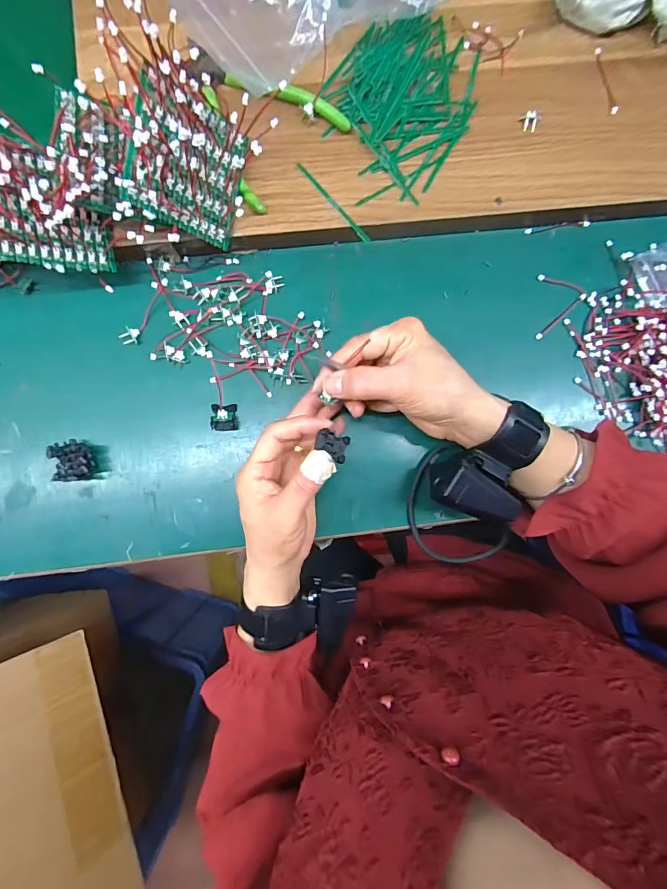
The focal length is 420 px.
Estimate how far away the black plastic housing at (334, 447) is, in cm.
30.0
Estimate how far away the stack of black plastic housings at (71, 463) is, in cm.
34.0
